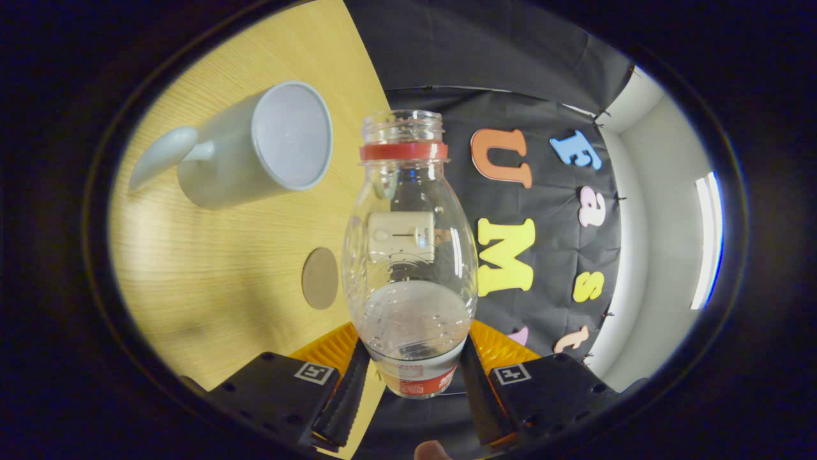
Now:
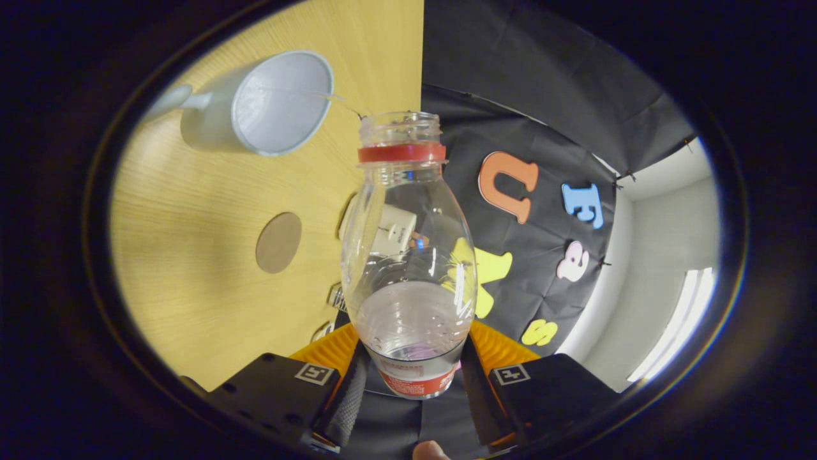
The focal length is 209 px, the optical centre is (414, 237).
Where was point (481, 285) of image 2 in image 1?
[514, 258]
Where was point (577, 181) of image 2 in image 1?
[561, 132]
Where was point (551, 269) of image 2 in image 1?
[574, 220]
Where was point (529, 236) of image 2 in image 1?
[540, 196]
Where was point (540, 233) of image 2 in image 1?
[550, 190]
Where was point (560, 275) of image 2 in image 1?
[584, 223]
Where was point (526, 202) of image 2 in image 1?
[524, 167]
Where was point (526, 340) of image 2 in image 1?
[578, 297]
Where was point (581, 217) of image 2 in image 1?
[579, 163]
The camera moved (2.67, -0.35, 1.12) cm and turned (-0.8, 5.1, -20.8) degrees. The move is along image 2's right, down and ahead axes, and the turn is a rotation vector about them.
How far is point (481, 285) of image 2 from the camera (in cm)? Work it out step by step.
Same point in image 1: (514, 258)
Lens distortion: too large to triangulate
Estimated depth ~ 85.5 cm
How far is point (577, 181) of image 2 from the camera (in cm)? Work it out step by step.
Same point in image 1: (561, 132)
Lens distortion: too large to triangulate
Estimated depth ~ 92.7 cm
